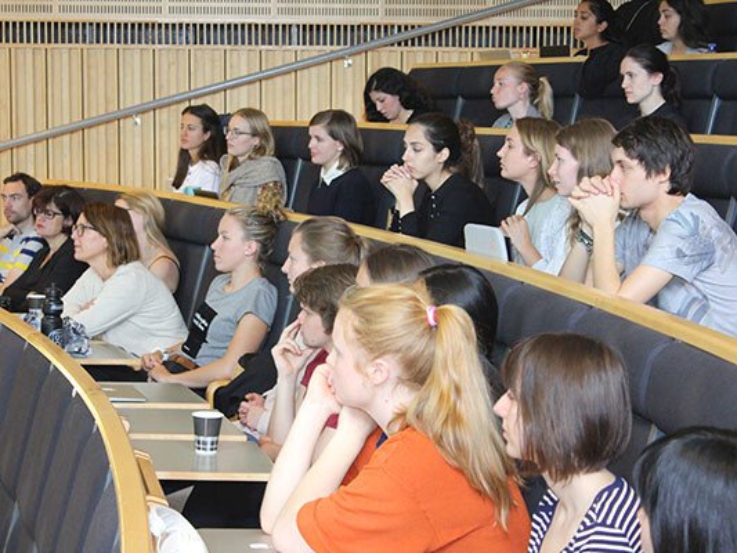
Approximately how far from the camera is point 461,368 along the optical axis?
214 centimetres

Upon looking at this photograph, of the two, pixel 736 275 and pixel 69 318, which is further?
pixel 69 318

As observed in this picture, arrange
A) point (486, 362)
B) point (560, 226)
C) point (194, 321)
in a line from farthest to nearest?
point (194, 321)
point (560, 226)
point (486, 362)

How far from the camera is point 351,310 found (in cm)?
226

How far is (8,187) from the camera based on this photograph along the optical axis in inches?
262

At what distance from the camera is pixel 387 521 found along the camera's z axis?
6.64ft

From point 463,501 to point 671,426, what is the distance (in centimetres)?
37

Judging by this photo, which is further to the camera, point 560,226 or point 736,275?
point 560,226

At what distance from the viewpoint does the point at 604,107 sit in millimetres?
5901

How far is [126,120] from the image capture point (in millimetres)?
8317

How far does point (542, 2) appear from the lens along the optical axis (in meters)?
8.25

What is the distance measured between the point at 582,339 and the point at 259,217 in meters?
2.74

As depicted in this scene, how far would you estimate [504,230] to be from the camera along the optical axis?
4.14 metres

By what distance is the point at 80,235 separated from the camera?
510 centimetres

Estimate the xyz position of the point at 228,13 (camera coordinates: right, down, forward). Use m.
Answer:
(-0.84, -1.58, 8.22)

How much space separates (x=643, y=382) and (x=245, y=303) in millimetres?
2423

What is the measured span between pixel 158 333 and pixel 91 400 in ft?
9.24

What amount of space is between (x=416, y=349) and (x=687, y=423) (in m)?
0.44

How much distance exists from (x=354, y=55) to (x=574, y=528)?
652 centimetres

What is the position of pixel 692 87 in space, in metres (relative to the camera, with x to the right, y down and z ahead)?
(1.27, -0.74, 5.40)

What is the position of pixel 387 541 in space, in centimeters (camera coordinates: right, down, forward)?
(3, 39, 203)

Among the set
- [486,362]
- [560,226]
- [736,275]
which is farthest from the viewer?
[560,226]

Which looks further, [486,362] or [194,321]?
[194,321]
